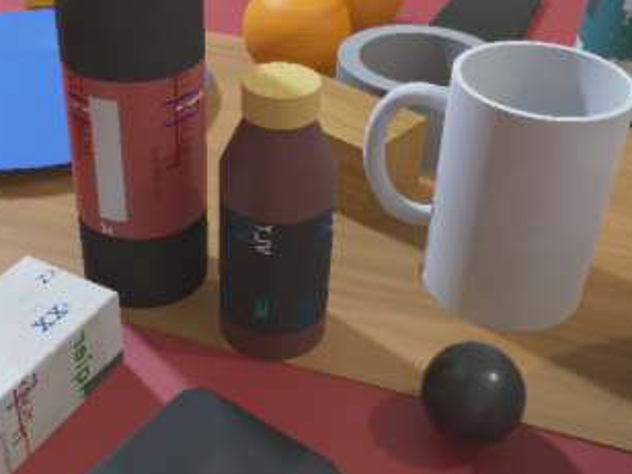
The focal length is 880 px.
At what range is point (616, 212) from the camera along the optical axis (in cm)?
49.0

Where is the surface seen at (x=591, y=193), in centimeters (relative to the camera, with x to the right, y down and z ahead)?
(11.3, -1.8, 37.0)

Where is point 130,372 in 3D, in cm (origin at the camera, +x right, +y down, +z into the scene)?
(-7.9, 5.7, 37.3)

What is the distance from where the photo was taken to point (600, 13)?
542mm

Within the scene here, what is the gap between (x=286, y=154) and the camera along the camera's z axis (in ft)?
1.08

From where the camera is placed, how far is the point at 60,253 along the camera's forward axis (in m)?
0.43

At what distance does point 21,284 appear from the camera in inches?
13.98

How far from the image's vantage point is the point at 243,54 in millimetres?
631

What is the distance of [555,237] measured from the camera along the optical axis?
37.6 centimetres

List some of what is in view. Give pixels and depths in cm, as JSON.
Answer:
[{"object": "mug", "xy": [514, 177], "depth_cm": 36.1}, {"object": "bottle", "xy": [132, 40], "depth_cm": 32.5}]

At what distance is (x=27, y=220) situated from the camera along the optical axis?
45.3 centimetres
